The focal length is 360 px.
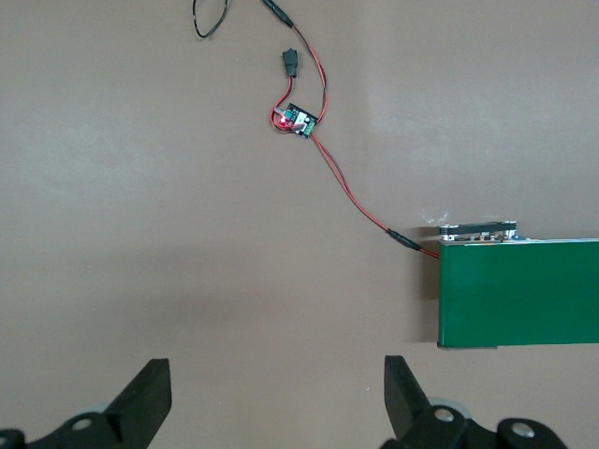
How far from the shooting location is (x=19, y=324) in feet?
1.969

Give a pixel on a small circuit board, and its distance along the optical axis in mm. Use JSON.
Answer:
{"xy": [297, 118], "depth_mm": 541}

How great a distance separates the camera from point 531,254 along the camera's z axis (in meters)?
0.497

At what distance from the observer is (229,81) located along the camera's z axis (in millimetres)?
548

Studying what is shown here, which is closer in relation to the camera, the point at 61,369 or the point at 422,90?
the point at 422,90

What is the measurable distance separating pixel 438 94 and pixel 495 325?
0.347 meters

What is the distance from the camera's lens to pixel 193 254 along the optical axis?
1.907 ft

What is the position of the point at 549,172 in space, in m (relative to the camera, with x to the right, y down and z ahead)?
(0.381, -0.087, 0.554)

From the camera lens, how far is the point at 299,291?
1.918 feet

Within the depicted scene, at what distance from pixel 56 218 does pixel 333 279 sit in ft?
1.496

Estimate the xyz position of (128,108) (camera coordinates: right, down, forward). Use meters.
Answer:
(-0.268, -0.186, 0.556)

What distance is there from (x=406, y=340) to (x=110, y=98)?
1.980ft

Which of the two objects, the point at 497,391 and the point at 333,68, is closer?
the point at 333,68

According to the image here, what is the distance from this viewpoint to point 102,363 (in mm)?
606

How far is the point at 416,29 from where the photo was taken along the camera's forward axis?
53.4 centimetres

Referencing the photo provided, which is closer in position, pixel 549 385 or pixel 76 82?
pixel 76 82

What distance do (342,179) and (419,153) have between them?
4.91 inches

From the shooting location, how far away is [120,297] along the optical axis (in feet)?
1.943
